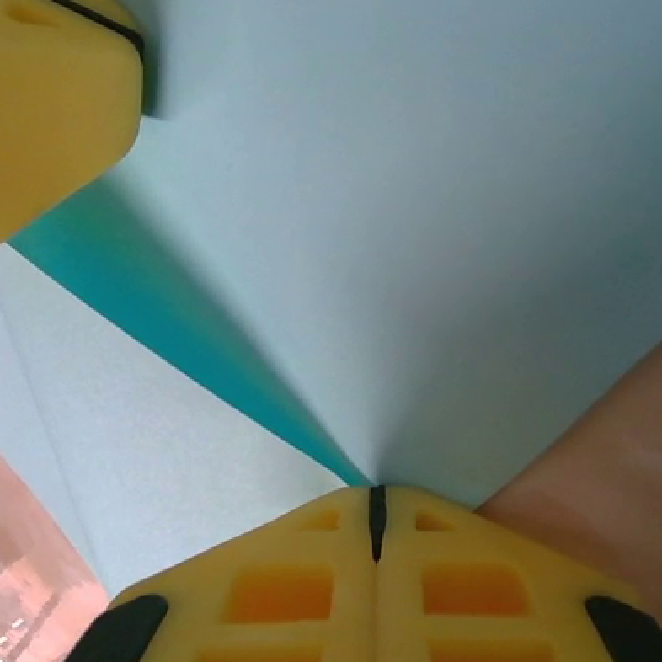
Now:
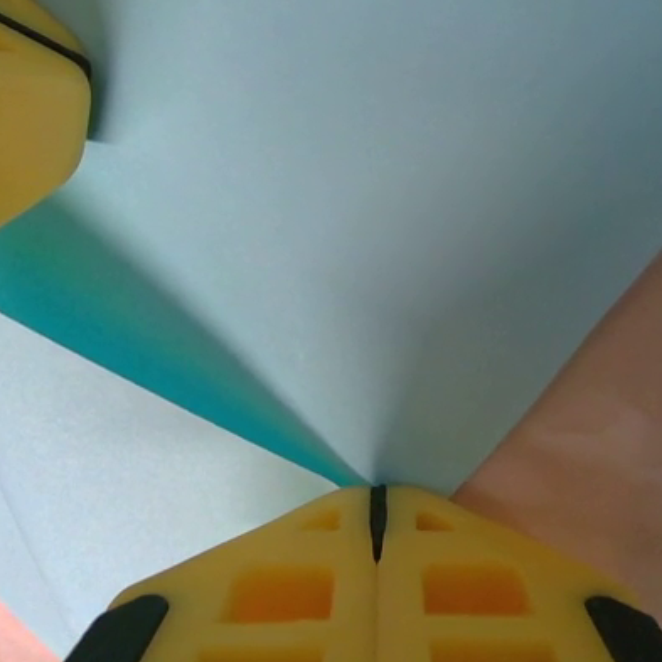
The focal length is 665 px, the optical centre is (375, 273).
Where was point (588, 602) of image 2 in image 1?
on the gripper
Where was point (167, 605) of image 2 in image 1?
on the gripper
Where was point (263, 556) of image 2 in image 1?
on the gripper
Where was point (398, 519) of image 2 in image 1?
on the gripper
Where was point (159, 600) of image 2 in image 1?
on the gripper
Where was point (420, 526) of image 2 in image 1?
on the gripper
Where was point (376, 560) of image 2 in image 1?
on the gripper
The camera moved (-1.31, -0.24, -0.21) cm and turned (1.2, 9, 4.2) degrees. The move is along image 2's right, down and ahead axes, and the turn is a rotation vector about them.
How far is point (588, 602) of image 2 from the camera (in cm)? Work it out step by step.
Same point in image 1: it moves with the camera, so can't triangulate
Estimated depth ≈ 6.2 cm
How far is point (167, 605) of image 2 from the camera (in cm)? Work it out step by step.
Same point in image 1: it moves with the camera, so can't triangulate
Estimated depth ≈ 6.3 cm
